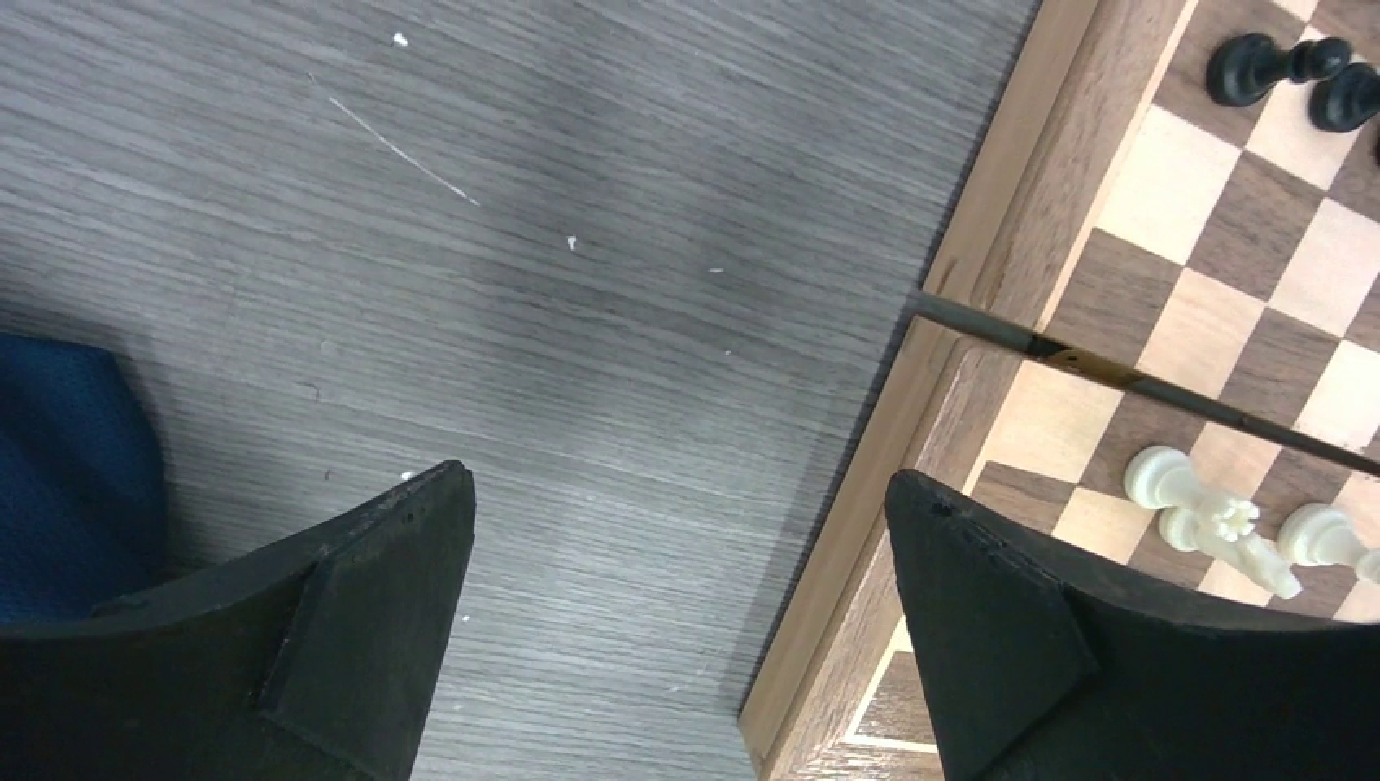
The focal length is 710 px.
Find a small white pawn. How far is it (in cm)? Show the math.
Position in the image: (1320, 541)
Opposite edges: (1328, 563), (1340, 509)
Size in the image = sqrt((1340 - 1328)^2 + (563 - 509)^2) = 55 px
True size ≈ 1.6 cm
Depth = focal length * true size / size in the image = 710 * 1.6 / 55 = 20.7 cm
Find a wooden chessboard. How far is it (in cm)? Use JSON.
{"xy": [1162, 236], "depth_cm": 17.2}
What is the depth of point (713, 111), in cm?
16.7
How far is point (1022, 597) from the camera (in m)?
0.088
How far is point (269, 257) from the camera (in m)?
0.157
